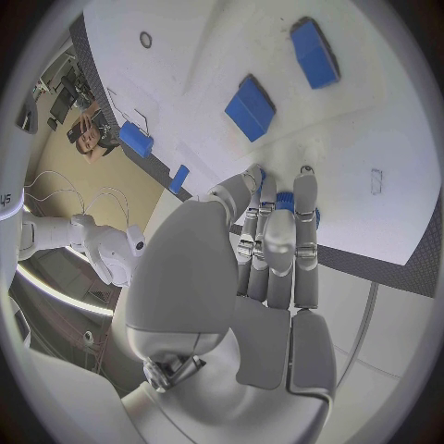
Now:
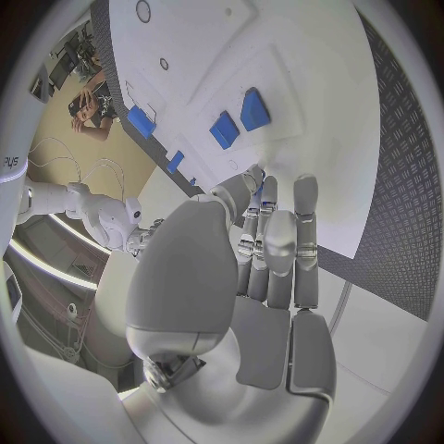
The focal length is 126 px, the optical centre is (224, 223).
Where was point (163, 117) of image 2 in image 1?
[157, 126]
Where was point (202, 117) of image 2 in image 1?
[207, 103]
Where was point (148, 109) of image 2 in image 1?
[138, 118]
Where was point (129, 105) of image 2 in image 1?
[121, 122]
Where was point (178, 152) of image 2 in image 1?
[182, 166]
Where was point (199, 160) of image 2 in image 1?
[208, 172]
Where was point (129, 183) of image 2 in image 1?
[138, 209]
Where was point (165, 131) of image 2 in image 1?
[163, 144]
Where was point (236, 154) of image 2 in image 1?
[263, 151]
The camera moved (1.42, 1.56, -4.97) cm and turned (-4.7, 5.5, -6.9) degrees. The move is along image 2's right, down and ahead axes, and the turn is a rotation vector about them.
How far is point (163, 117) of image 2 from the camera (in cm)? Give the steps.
Same point in image 1: (157, 126)
Lens distortion: too large to triangulate
Depth by eye ~ 17.4 cm
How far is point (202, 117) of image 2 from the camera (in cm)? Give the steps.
Same point in image 1: (207, 103)
Lens distortion: too large to triangulate
Depth by eye ~ 12.0 cm
